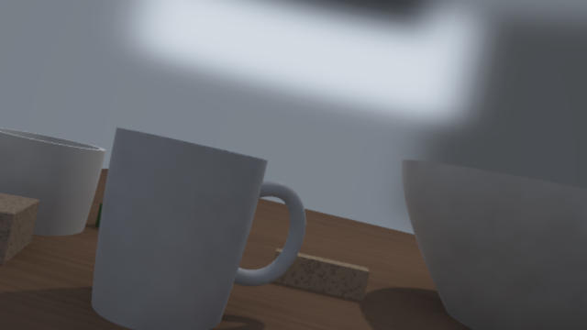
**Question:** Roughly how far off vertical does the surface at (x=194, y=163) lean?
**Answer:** 1°

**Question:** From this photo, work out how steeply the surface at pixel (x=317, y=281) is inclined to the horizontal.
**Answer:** 90°

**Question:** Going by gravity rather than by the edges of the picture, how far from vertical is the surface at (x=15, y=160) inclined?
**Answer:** 2°

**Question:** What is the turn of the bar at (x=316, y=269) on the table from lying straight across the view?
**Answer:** 0°

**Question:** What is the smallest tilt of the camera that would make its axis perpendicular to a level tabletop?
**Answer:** 90°

